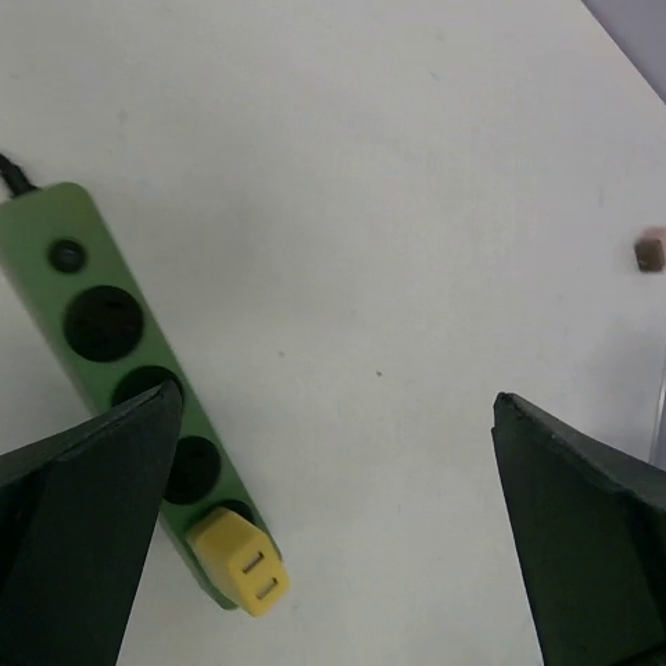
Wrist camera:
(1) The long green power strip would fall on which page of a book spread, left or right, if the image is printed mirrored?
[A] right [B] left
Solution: A
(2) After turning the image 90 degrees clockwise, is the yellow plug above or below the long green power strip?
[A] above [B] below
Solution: B
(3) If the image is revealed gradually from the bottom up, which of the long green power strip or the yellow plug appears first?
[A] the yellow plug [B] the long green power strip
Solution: A
